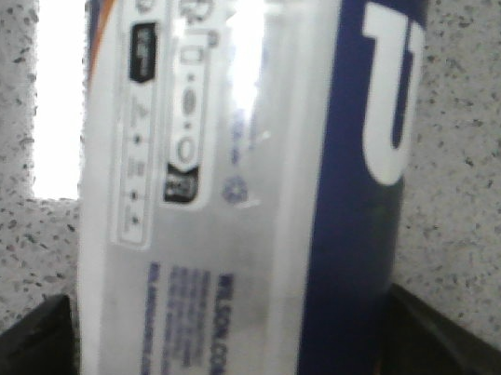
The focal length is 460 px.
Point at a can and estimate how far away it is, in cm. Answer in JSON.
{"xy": [250, 111], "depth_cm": 7.1}
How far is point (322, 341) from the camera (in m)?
0.080
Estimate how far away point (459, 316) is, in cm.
16.9
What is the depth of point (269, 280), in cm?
7.5
